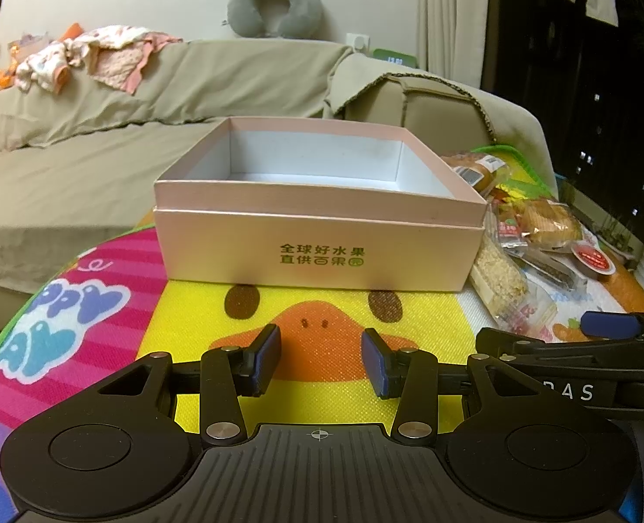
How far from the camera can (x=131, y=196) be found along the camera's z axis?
18.93 inches

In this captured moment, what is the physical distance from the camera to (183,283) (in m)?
0.195

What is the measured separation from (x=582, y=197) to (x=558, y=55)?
108.8cm

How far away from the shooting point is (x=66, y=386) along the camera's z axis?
4.64 inches

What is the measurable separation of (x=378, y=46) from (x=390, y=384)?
4.192 feet

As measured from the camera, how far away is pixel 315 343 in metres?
0.171

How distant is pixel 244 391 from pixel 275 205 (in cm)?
10.2

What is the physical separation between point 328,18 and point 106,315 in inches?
48.13

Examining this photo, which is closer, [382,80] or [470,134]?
[470,134]

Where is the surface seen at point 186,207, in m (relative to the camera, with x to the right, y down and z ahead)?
(-0.076, -0.030, 0.170)

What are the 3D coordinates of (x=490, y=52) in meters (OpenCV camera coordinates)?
(0.439, -0.538, 0.631)

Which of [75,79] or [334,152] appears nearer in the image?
[334,152]

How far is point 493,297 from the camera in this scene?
18.1 cm

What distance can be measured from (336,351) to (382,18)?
4.137 ft

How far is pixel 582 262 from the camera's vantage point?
26.3cm

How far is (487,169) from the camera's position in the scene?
28.4 centimetres

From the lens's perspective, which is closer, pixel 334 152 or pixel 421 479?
pixel 421 479

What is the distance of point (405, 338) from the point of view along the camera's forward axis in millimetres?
178

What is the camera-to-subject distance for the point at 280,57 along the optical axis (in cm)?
84.4

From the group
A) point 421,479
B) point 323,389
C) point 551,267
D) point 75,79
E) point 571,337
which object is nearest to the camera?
point 421,479

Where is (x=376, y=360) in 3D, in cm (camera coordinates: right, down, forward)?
(2.1, 3.8, 11.9)

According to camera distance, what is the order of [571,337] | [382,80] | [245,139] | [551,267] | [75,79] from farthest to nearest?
[75,79] > [382,80] > [245,139] > [551,267] > [571,337]

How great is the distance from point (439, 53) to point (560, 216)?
70.6cm
